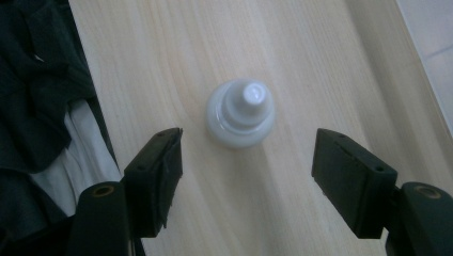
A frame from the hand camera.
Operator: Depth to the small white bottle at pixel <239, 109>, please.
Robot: 0.14 metres.
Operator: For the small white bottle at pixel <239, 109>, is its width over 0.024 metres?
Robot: Yes.
